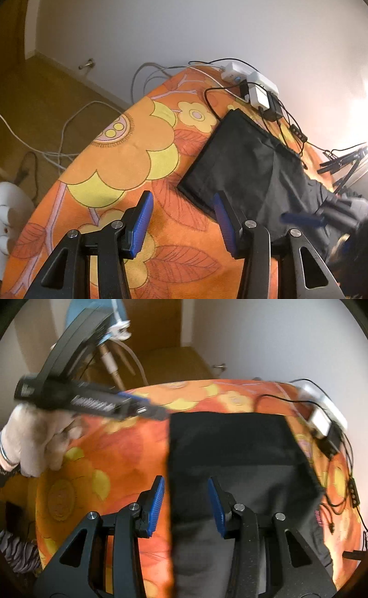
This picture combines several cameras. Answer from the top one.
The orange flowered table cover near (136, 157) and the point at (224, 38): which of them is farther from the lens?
The point at (224, 38).
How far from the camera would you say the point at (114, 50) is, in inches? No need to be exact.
18 in.
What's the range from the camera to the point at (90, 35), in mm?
426 mm.
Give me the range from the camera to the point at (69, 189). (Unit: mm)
104 mm.
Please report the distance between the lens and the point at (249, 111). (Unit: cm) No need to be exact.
31 cm.
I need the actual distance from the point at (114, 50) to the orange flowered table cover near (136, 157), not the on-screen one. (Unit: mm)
527 mm.
